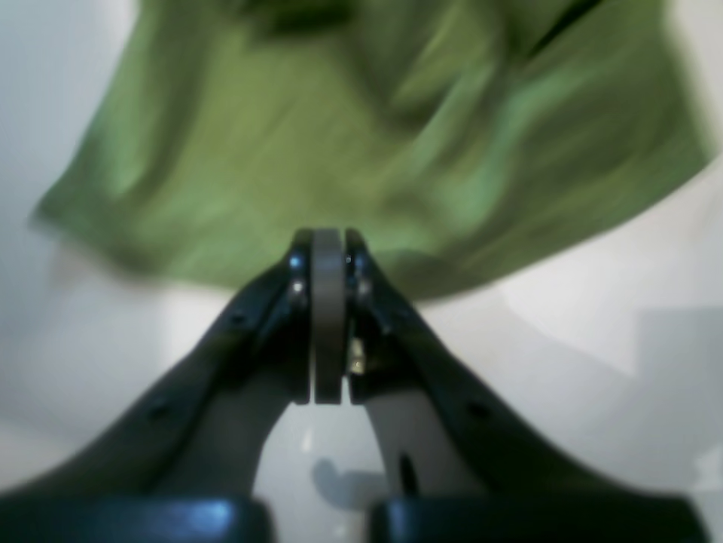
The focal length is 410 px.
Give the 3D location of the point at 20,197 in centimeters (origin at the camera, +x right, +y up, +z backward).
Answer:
(-16.8, 3.6, -18.6)

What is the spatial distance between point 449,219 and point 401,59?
0.200ft

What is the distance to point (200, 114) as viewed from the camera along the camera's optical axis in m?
0.168

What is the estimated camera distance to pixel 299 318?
9.5cm

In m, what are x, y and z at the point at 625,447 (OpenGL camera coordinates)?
(0.076, -0.051, -0.124)

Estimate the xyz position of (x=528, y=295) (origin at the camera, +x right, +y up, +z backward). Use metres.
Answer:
(0.053, -0.008, -0.138)

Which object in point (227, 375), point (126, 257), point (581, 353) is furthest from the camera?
point (126, 257)

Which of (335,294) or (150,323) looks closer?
(335,294)

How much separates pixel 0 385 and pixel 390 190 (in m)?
0.201

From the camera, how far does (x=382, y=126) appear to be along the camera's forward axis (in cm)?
15.1

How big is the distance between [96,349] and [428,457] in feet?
0.527

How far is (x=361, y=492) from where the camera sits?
142 mm

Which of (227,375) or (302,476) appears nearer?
(227,375)

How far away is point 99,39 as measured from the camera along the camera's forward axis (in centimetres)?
18.4

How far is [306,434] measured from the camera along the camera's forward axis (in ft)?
0.477

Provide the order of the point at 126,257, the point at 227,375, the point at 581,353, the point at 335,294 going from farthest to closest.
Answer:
the point at 126,257 → the point at 581,353 → the point at 335,294 → the point at 227,375

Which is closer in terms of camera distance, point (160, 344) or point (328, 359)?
point (328, 359)

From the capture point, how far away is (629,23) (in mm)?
136

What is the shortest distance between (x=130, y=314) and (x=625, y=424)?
180 millimetres

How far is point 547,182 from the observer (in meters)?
0.136

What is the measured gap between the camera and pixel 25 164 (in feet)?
0.618

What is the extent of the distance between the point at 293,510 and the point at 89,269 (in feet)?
0.434
